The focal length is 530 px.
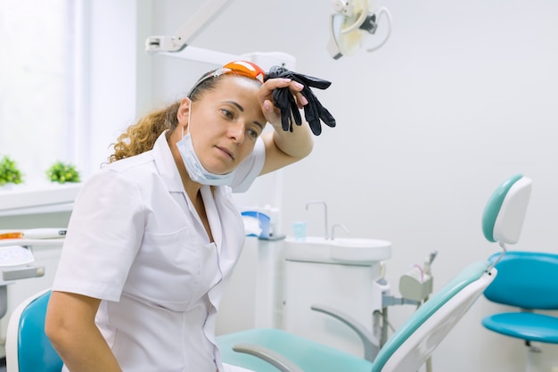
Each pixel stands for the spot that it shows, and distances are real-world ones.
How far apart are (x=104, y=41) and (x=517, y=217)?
9.50ft

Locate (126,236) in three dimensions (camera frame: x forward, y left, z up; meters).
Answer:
(0.88, 0.26, -0.08)

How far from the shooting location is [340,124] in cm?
309

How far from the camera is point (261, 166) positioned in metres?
1.42

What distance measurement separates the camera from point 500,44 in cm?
271

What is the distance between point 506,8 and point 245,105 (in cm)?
216

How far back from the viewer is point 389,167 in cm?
295

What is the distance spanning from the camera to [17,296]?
2.36 metres

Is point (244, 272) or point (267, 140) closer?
point (267, 140)

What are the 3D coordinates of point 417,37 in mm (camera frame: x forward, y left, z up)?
(2896, -762, 813)

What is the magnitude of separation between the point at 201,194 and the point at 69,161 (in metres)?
2.49

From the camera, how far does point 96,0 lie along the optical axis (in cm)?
346

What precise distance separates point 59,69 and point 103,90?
0.29 metres

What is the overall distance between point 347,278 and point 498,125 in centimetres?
116

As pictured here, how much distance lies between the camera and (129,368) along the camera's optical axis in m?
0.99

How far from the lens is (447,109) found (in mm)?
2820

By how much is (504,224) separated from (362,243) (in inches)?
40.7

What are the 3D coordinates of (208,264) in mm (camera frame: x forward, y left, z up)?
(1065, 143, -159)

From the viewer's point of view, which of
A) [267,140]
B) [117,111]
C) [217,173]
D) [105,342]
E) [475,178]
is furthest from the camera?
[117,111]

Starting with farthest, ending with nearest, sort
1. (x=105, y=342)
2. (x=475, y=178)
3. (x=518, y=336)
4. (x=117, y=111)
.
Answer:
1. (x=117, y=111)
2. (x=475, y=178)
3. (x=518, y=336)
4. (x=105, y=342)

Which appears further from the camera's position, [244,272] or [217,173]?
[244,272]

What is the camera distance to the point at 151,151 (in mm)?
1091

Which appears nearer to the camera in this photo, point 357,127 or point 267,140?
point 267,140
